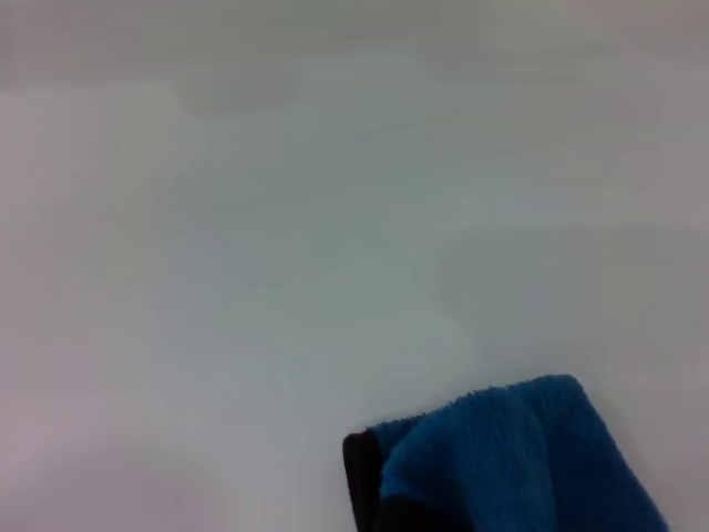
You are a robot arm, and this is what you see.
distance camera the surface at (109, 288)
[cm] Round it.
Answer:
25
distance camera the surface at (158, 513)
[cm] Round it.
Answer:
21
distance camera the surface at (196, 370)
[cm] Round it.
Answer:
24
